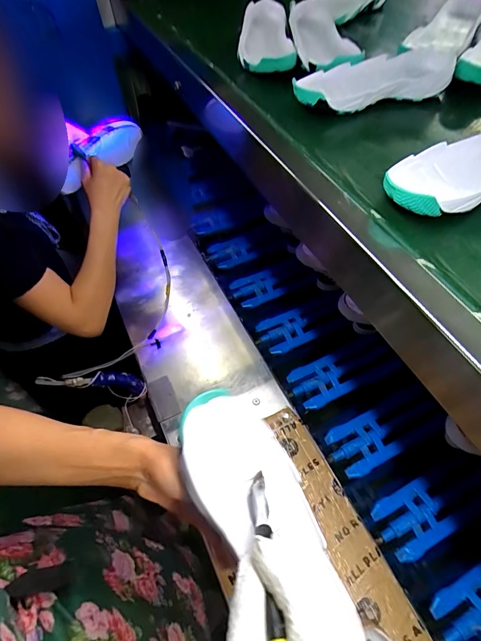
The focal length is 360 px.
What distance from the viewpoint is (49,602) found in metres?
0.317

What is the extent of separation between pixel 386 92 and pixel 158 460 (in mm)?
584

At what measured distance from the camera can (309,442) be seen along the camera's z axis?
0.637 m

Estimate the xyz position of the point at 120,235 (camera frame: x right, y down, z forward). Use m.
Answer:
(-0.299, -0.212, 0.888)

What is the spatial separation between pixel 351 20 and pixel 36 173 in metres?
0.744

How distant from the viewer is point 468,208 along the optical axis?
379mm

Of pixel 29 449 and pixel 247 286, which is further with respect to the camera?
pixel 247 286

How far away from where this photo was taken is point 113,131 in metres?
0.739

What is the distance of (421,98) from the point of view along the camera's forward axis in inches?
21.10

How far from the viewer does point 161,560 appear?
51.0 cm

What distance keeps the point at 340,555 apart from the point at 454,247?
1.545 feet

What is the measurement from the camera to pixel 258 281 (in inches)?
35.04

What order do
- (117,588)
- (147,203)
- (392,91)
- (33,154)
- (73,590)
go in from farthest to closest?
(147,203)
(33,154)
(392,91)
(117,588)
(73,590)

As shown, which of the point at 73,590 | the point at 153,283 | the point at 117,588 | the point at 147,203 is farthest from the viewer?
the point at 147,203

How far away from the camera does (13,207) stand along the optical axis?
928mm

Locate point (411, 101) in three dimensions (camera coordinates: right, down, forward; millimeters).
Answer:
(258, -330, 534)

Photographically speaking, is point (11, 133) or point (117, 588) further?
point (11, 133)

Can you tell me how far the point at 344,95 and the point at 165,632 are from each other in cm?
71.4

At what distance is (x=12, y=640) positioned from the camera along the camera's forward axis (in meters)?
0.205

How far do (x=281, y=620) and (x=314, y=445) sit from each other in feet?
1.426

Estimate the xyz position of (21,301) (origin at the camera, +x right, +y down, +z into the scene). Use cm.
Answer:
(-37.3, -3.3, 60.6)

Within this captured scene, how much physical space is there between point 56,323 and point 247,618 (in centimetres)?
55.8

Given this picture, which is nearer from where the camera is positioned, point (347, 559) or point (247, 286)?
point (347, 559)
